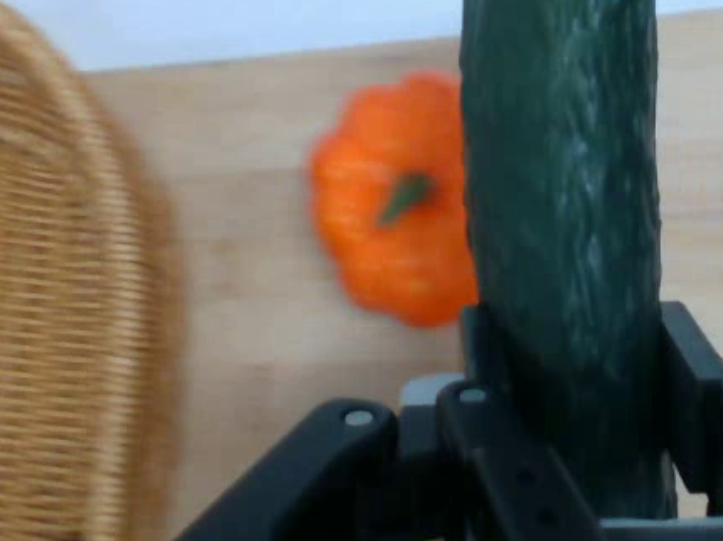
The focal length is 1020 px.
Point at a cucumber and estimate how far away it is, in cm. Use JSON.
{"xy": [556, 59], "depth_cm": 15.7}
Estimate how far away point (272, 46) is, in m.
0.412
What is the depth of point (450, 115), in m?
0.340
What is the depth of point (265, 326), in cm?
37.2
